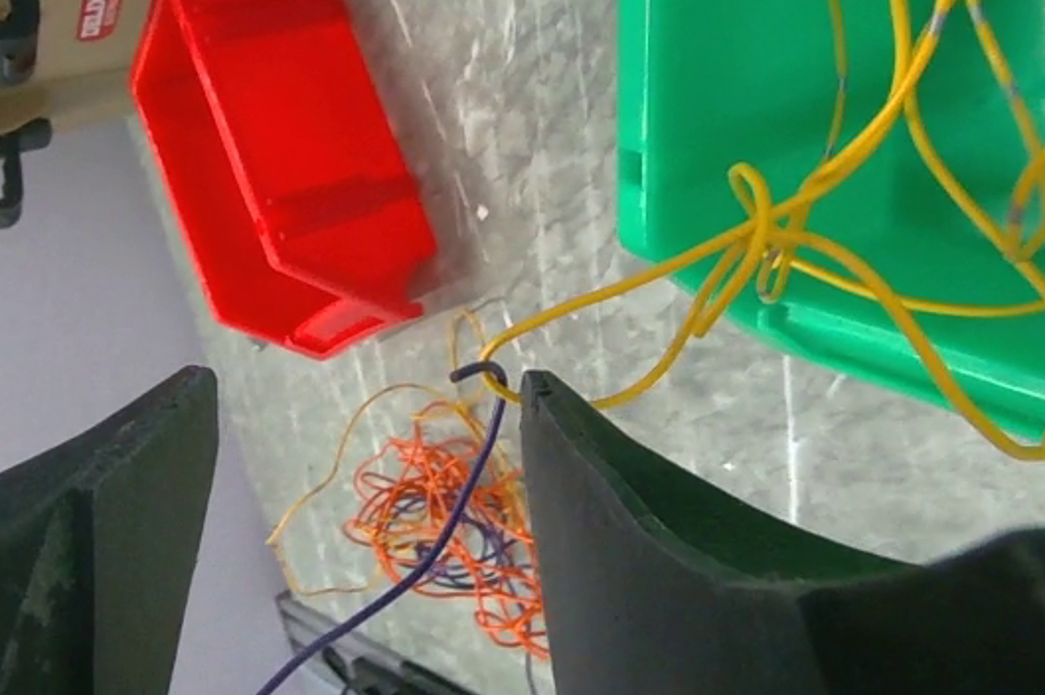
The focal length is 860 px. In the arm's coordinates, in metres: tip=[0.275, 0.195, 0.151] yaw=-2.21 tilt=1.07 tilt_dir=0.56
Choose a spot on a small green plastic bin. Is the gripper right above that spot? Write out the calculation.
Small green plastic bin: pixel (729, 74)
Spot straight below the gripper: (667, 272)
Gap right in the image ≈ 0.001 m
Gap up in the image ≈ 0.042 m
Image right, in the arm's axes = (cos(yaw), sin(yaw)) = (cos(-2.21), sin(-2.21)) = (-0.597, -0.803)
Image up, in the arm's axes = (-sin(yaw), cos(yaw)) = (0.803, -0.597)
Move = gap right × image right + gap up × image up = 0.001 × (-0.597, -0.803) + 0.042 × (0.803, -0.597) = (0.033, -0.026) m
Goal = tip + move = (0.275, 0.195) + (0.033, -0.026) = (0.308, 0.169) m
Length of the move = √(0.033² + (-0.026)²) = 0.042 m
Lined up (within 0.02 m)? 0.042 ≥ 0.02, so no
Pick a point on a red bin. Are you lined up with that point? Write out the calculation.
Red bin: pixel (293, 188)
Spot straight below the gripper: (667, 272)
Gap right in the image ≈ -0.198 m
Gap up in the image ≈ -0.062 m (as if seen from straight overhead; perspective puts the point's pixel above the landing spot)
Image right, in the arm's axes = (cos(yaw), sin(yaw)) = (cos(-2.21), sin(-2.21)) = (-0.597, -0.803)
Image up, in the arm's axes = (-sin(yaw), cos(yaw)) = (0.803, -0.597)
Move = gap right × image right + gap up × image up = -0.198 × (-0.597, -0.803) + (-0.062) × (0.803, -0.597) = (0.068, 0.196) m
Goal = tip + move = (0.275, 0.195) + (0.068, 0.196) = (0.343, 0.391) m
Length of the move = √(0.068² + 0.196²) = 0.207 m
Lined up (within 0.02 m)? 0.207 ≥ 0.02, so no
